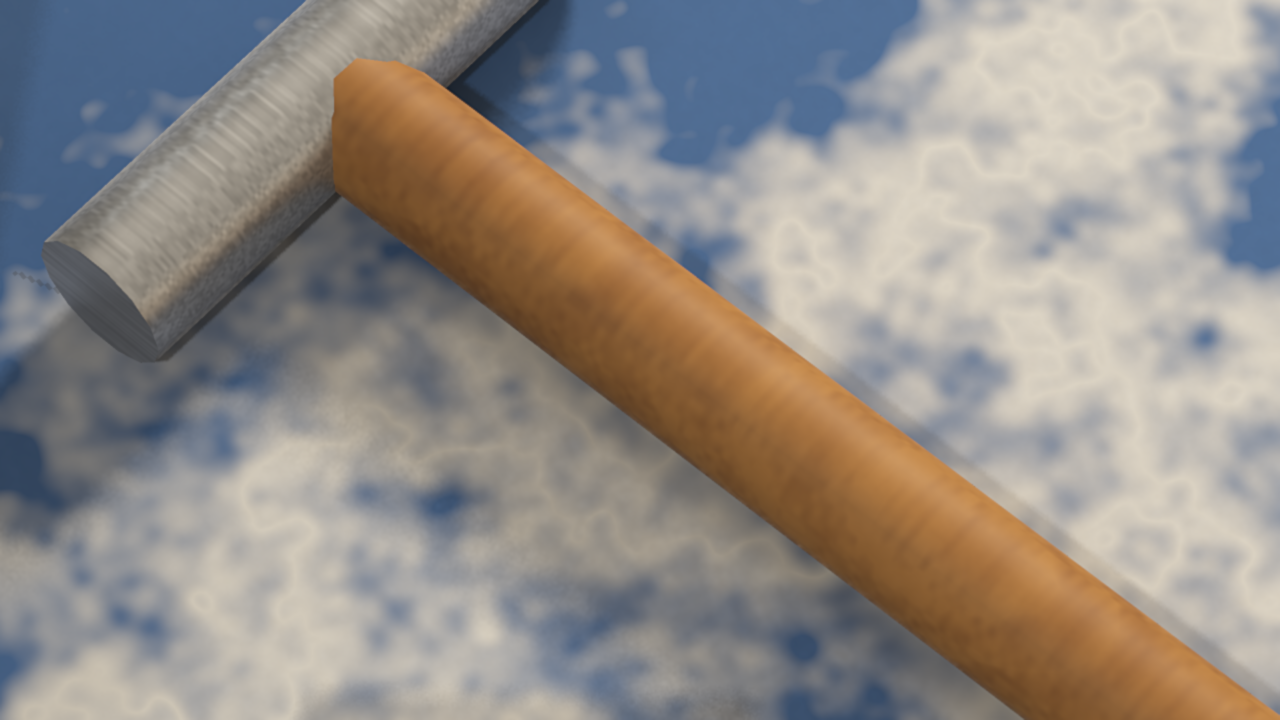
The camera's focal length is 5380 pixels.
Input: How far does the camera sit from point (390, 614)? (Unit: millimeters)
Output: 876 millimetres
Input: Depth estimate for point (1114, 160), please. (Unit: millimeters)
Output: 919 millimetres
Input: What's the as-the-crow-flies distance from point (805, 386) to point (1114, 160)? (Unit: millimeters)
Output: 83 millimetres
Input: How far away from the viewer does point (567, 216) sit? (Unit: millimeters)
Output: 884 millimetres
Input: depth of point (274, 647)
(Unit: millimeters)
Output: 873 millimetres
